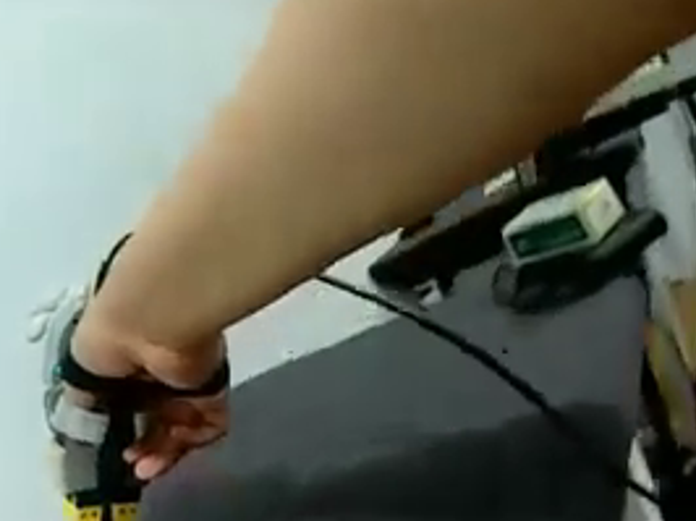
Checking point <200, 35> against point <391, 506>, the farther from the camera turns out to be point <200, 35>.
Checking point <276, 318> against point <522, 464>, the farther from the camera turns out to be point <276, 318>.
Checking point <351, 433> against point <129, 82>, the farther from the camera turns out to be point <129, 82>.
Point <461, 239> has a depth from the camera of 1172 mm.
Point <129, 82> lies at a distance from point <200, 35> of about 299 mm.
